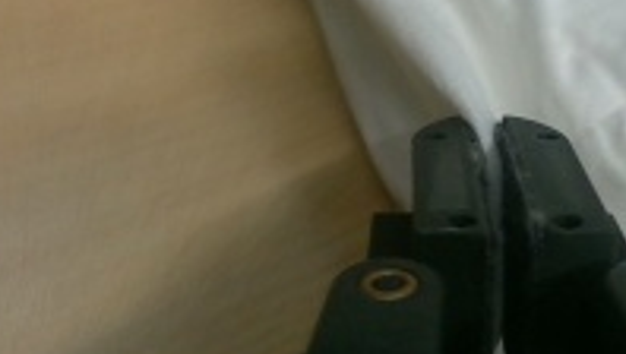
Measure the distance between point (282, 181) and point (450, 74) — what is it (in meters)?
0.04

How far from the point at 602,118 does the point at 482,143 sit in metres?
0.06

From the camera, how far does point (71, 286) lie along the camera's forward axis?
0.12 meters

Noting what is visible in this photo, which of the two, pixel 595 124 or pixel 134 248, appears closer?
pixel 134 248

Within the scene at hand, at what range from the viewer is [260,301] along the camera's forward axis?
0.12 m

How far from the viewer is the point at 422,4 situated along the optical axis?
13.1 cm

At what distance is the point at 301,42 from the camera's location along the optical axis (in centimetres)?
13.4

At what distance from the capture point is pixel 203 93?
13.4 cm

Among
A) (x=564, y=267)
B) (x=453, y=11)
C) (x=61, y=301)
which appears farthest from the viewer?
(x=453, y=11)

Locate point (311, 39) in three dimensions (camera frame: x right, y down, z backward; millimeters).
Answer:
(0, -27, -134)

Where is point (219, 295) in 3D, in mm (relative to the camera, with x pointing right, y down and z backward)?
(-15, 19, -118)

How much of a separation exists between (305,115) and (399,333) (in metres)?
0.07

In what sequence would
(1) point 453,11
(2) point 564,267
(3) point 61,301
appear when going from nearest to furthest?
1. (2) point 564,267
2. (3) point 61,301
3. (1) point 453,11

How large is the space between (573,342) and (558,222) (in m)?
0.01

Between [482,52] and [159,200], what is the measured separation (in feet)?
0.23

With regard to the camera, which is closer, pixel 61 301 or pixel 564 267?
pixel 564 267

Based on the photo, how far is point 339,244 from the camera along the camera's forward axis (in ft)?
0.41

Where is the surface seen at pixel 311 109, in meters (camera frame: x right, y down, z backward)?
(0.000, -0.013, -0.131)

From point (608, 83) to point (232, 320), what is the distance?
100 millimetres

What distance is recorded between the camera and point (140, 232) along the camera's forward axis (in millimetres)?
121

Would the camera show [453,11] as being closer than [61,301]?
No

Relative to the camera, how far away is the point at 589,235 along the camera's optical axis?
0.247 ft

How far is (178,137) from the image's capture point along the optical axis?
0.13 m
